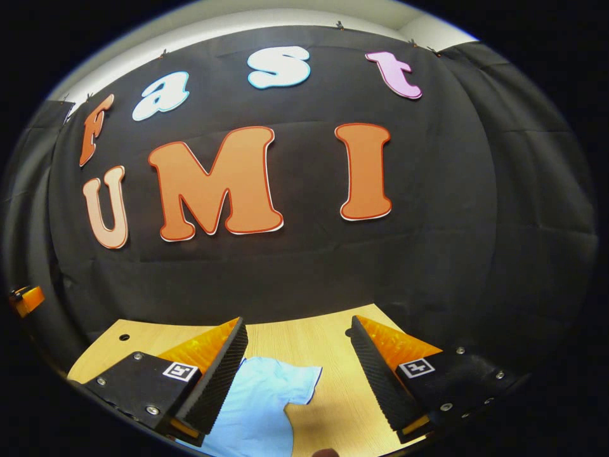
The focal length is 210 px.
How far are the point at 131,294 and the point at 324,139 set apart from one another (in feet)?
2.85

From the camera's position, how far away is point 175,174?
444mm

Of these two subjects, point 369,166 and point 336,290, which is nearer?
point 369,166

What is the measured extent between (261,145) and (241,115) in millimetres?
118

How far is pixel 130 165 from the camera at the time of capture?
16.56 inches

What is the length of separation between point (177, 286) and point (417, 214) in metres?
0.81

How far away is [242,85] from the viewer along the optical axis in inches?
16.46

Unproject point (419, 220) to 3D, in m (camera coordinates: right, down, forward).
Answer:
(0.370, -0.031, 0.578)

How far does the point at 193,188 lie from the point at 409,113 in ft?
2.27

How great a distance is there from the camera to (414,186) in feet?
1.79

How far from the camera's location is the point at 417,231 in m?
0.59

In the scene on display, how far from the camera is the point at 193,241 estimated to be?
0.50m

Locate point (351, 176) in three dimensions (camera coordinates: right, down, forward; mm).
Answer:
(123, -154, 508)

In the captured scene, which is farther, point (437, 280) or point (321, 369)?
point (437, 280)

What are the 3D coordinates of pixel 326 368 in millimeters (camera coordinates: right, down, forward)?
(59, 381, 380)

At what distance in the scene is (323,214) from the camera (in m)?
0.53

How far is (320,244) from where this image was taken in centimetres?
55.5

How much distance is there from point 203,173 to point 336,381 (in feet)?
2.14

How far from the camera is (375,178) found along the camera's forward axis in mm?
519

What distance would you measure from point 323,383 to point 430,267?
516 mm
